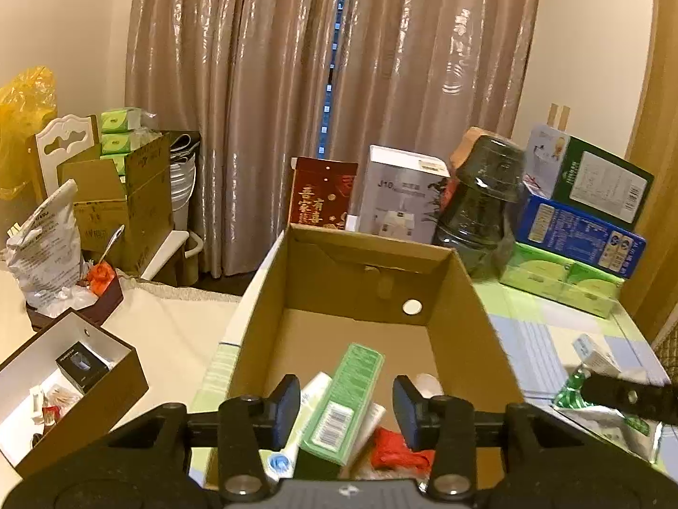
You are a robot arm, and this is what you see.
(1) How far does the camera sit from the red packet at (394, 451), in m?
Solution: Estimated at 0.31 m.
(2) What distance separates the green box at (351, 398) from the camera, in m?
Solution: That's 0.24 m.
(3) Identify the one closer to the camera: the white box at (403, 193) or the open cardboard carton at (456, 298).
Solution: I'd say the open cardboard carton.
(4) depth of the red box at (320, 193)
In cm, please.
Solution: It's roughly 57 cm from the lens.
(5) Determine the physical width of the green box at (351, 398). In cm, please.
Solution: roughly 3 cm
